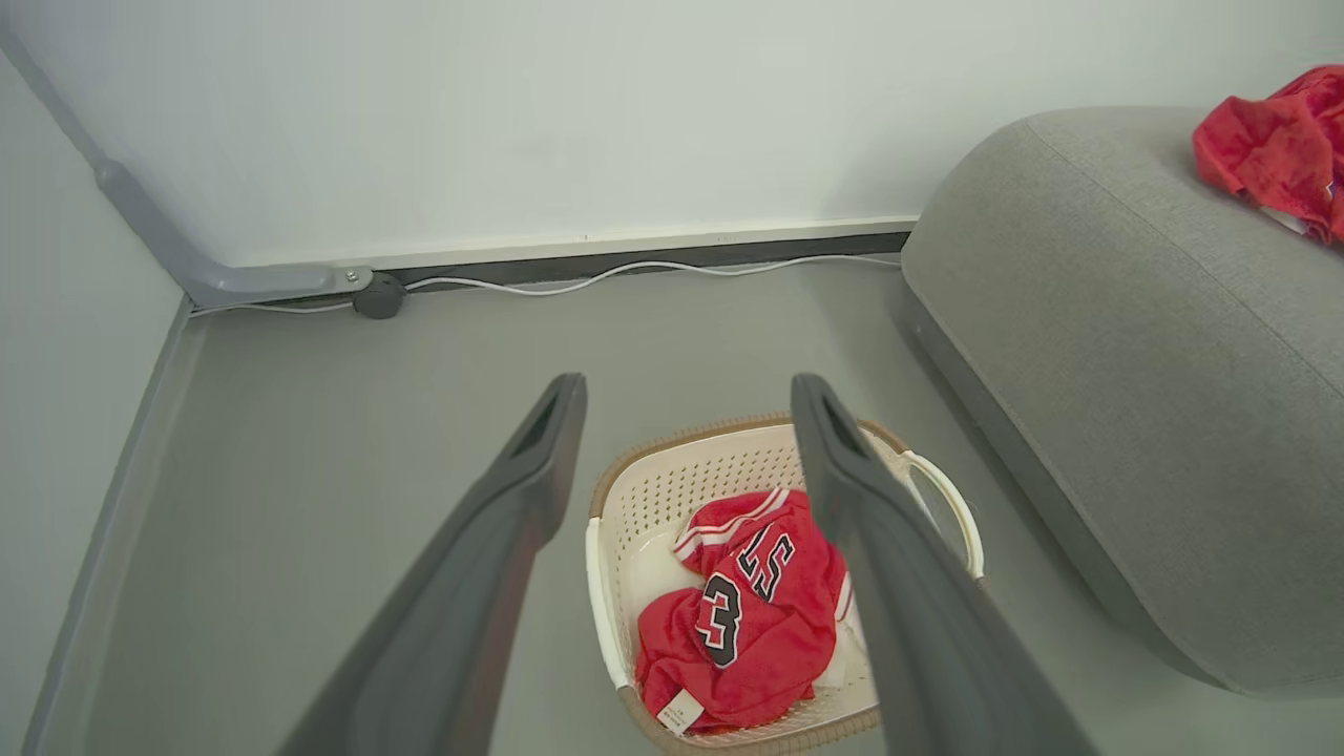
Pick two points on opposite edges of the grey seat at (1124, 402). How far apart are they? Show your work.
Real size ≈ 46.7 cm
Edge pixels: (1124, 108), (1124, 625)
Size in the image = 625 - 108 = 517 px
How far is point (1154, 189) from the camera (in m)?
0.39
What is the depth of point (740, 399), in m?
0.59
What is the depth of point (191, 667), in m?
0.37
